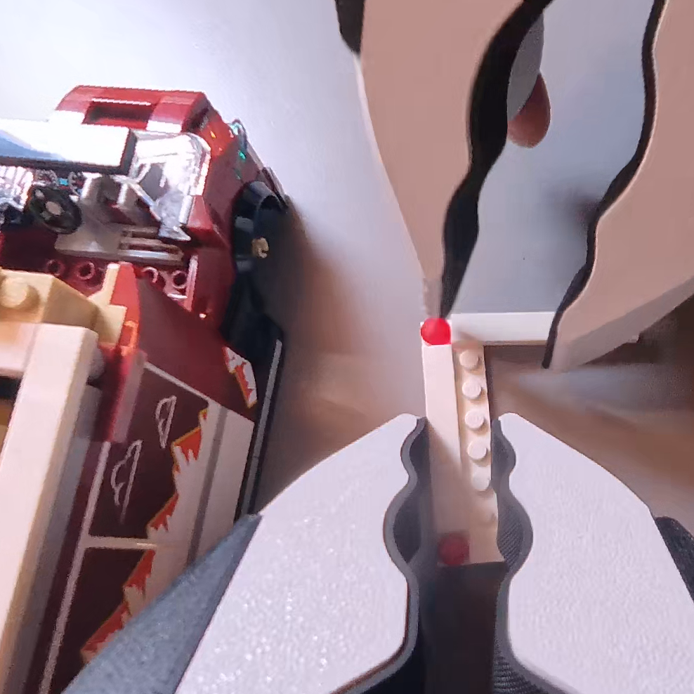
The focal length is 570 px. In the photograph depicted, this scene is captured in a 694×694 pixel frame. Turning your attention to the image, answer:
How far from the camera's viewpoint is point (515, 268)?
0.157 m

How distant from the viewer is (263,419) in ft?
0.508

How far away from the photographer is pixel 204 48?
21.3cm

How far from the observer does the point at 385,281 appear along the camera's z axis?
0.546 ft

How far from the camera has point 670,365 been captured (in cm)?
13.5

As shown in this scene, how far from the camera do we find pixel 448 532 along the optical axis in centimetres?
12.9

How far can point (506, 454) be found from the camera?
109 mm

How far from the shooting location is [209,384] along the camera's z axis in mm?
131

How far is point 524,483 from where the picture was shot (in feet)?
0.314
